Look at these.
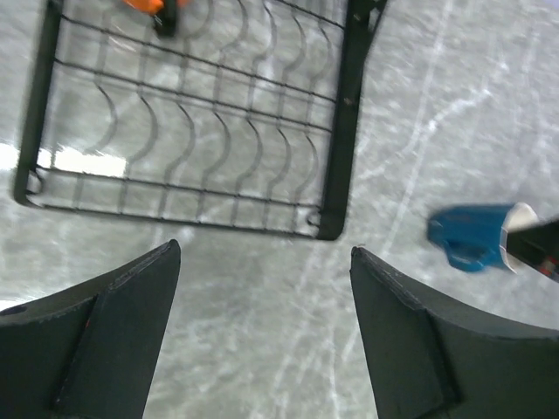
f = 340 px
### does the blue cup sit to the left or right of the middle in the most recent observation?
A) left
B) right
B)

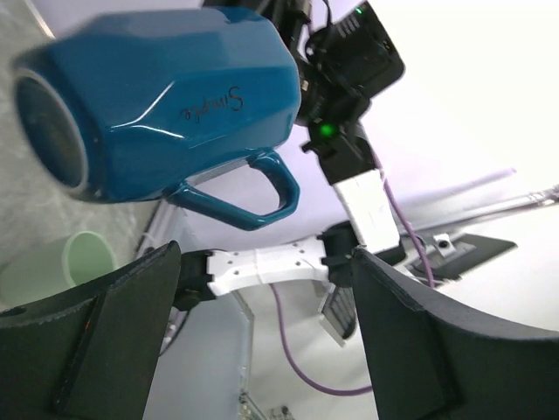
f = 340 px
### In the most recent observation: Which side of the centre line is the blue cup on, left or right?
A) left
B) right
A)

